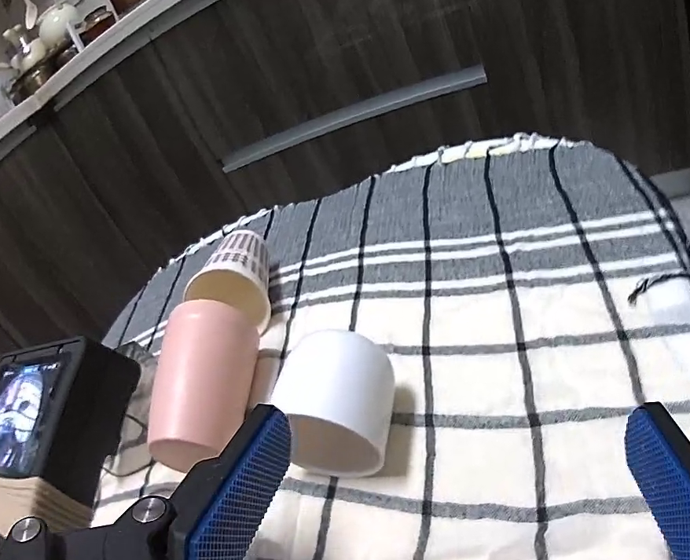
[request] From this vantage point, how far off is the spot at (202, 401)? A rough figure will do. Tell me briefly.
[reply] From the lens, the spot at (202, 401) is about 29 centimeters away.
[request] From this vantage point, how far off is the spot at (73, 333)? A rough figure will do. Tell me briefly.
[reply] From the lens, the spot at (73, 333) is about 100 centimeters away.
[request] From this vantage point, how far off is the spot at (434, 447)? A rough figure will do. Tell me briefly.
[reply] From the lens, the spot at (434, 447) is about 25 centimeters away.
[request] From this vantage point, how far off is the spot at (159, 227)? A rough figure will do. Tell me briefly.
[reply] From the lens, the spot at (159, 227) is about 118 centimeters away.
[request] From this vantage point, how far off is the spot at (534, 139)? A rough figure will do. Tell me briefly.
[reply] From the lens, the spot at (534, 139) is about 44 centimeters away.
